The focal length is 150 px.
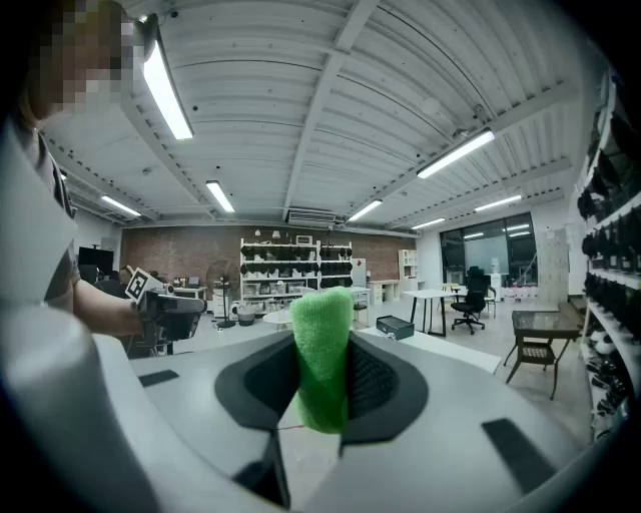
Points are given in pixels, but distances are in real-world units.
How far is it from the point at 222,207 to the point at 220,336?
3.163 meters

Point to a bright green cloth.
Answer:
(324, 356)

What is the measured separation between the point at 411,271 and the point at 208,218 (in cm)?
731.7

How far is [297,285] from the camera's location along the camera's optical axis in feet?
13.008

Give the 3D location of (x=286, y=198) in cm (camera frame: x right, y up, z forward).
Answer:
(-81.0, 124.5, 308.3)

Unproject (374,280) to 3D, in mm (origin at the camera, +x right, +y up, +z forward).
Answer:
(1771, -840, 5225)

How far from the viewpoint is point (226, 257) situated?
3.911 metres

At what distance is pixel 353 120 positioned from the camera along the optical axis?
1.440 m

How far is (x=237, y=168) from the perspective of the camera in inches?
85.47

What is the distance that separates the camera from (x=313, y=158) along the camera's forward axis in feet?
7.093

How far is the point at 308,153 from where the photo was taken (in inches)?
80.02

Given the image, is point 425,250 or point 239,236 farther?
point 425,250

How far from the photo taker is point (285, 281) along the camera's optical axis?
3901mm

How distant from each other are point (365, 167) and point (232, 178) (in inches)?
96.63

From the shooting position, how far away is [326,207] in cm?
413.1

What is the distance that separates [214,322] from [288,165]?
3750 mm

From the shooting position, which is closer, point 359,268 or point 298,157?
point 298,157

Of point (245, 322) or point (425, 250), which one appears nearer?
point (245, 322)
